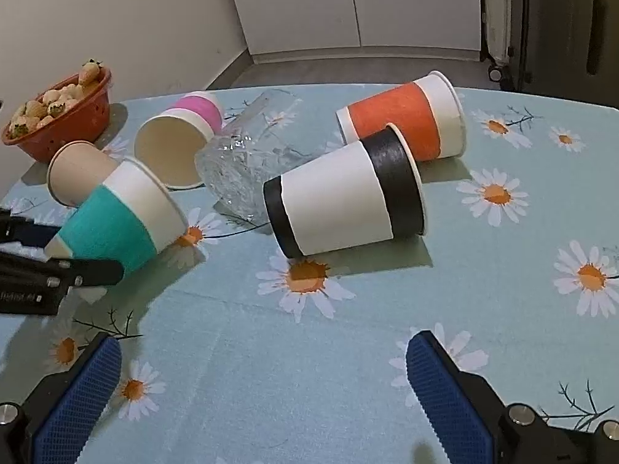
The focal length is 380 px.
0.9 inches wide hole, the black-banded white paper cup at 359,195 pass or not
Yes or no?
No
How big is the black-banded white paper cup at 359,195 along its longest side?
0.091 metres
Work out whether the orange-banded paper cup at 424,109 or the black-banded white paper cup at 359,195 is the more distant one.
The orange-banded paper cup
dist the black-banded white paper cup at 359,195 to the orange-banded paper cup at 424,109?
0.100 metres
